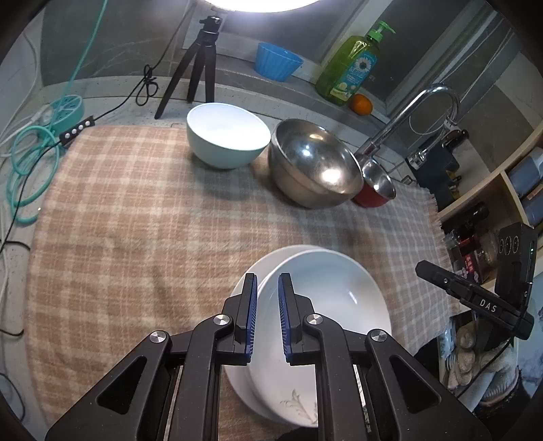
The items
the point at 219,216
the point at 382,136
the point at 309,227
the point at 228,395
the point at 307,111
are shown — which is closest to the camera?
the point at 228,395

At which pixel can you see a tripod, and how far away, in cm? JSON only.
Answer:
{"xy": [200, 57], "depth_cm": 24.6}

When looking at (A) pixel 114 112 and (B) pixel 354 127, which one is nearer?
(A) pixel 114 112

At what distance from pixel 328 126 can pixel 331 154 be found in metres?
0.250

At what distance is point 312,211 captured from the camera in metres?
0.303

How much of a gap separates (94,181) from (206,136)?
0.153 meters

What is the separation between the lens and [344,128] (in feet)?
1.701

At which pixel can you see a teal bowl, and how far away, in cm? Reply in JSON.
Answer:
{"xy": [225, 134], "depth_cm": 23.7}

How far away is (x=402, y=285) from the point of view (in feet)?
1.076

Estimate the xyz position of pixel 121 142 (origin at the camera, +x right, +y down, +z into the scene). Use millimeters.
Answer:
(-206, -117, 225)

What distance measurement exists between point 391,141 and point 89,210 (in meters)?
0.796

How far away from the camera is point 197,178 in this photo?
0.249 m

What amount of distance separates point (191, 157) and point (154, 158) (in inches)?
2.06

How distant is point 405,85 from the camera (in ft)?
1.729

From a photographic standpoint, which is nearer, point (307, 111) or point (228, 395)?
point (228, 395)

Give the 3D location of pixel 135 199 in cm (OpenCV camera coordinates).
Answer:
(-15.0, -2.9, 20.2)

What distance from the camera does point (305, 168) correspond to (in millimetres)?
307

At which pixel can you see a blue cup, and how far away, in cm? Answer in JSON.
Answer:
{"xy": [277, 61], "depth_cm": 33.8}

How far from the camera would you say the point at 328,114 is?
47.5cm

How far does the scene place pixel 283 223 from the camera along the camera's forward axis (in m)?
0.270

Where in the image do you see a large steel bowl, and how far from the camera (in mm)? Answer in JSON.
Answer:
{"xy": [312, 163], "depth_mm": 312}
